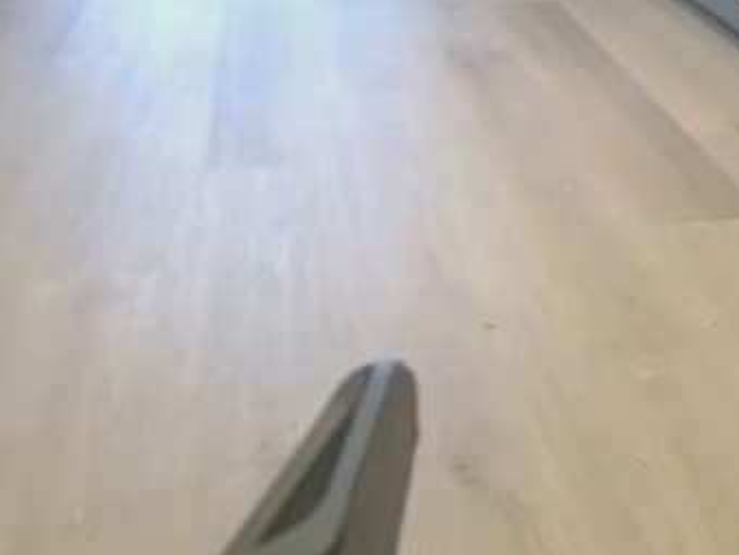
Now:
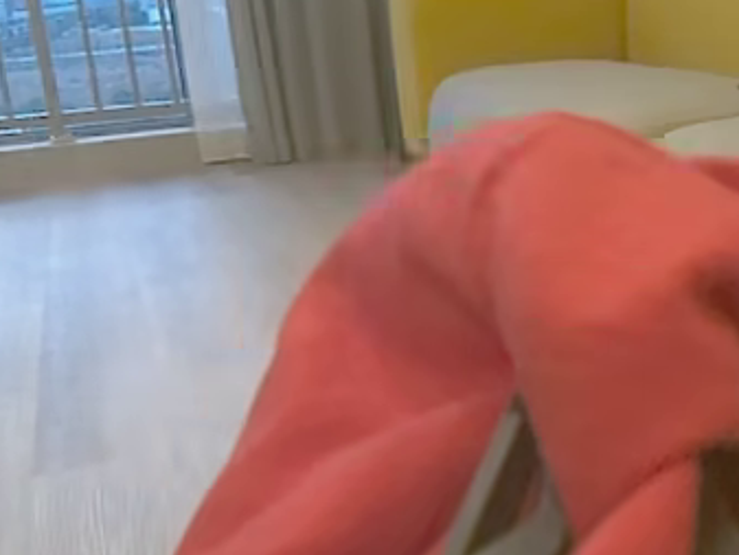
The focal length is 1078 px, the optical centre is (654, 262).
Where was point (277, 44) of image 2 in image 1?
out of view
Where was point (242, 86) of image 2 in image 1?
out of view
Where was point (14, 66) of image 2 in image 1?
out of view
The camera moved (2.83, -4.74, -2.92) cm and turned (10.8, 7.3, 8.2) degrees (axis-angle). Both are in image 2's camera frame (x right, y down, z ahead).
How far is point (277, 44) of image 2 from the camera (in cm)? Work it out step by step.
Match in image 1: out of view, so can't triangulate
Estimated depth ≈ 361.0 cm
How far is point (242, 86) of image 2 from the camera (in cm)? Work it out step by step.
Match in image 1: out of view, so can't triangulate
Estimated depth ≈ 360.3 cm
